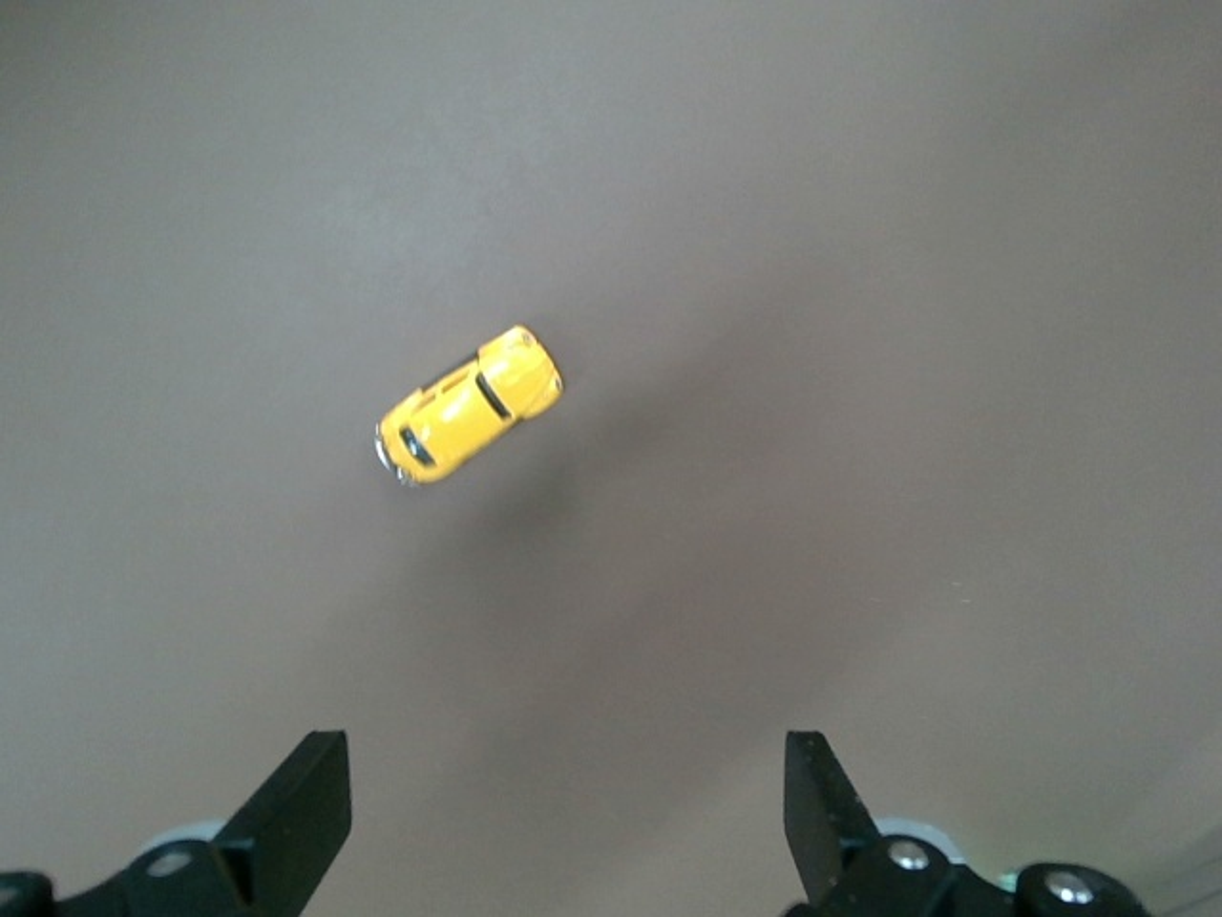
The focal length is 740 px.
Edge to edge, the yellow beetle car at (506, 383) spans 47 millimetres.
